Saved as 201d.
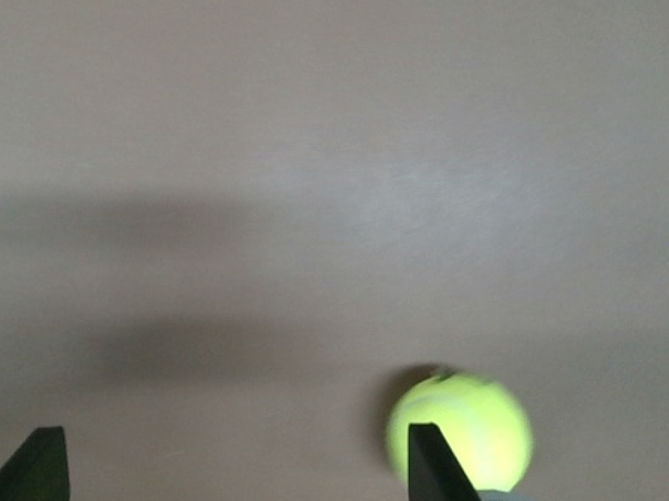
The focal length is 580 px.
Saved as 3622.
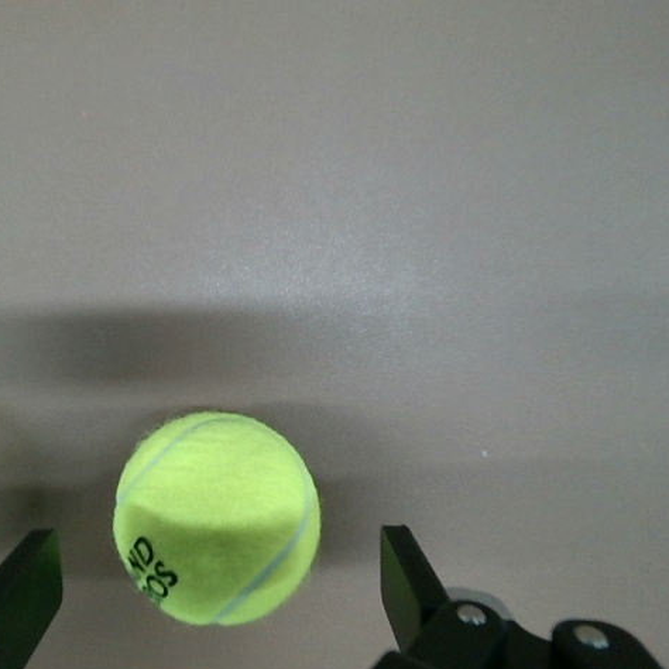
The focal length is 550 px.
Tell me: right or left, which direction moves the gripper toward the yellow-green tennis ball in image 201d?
Right.
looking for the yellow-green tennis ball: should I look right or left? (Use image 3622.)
Left.
